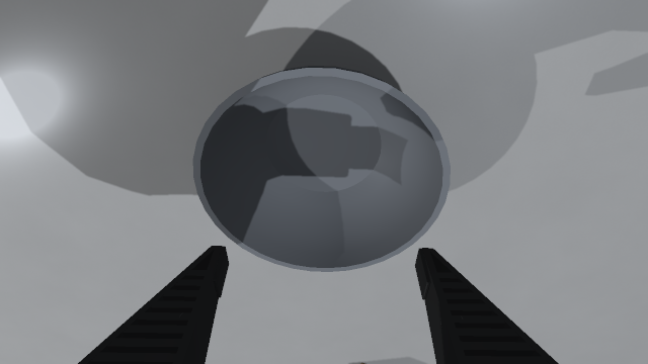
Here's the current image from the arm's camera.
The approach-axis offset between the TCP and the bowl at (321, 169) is 6.6 cm.
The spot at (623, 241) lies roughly 19.5 cm from the fingertips.
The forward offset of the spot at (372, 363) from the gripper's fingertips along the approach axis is 6.8 cm.
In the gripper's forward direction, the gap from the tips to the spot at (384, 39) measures 7.0 cm.
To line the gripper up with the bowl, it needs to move 0.1 cm to the left.
